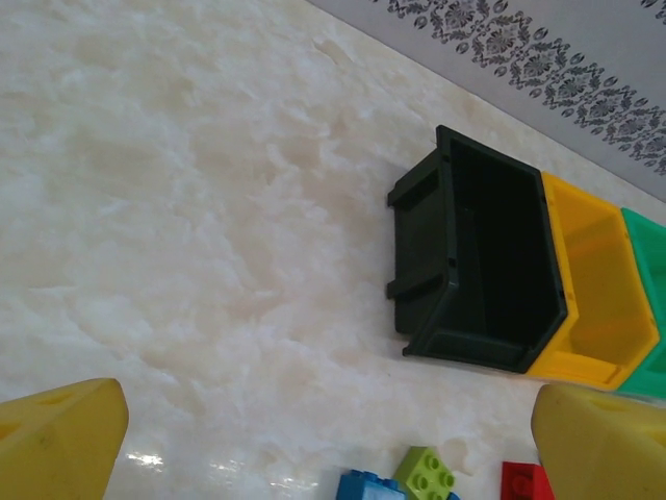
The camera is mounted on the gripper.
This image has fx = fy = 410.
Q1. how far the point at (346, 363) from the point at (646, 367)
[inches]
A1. Approx. 11.4 inches.

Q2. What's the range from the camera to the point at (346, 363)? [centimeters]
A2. Approx. 30.6 centimeters.

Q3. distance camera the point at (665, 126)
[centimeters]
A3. Approx. 53.5 centimeters.

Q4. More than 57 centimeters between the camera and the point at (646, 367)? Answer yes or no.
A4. No.

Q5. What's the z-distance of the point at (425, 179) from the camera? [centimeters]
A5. Approx. 33.3 centimeters.

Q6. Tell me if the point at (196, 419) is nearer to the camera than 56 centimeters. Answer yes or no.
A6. Yes.

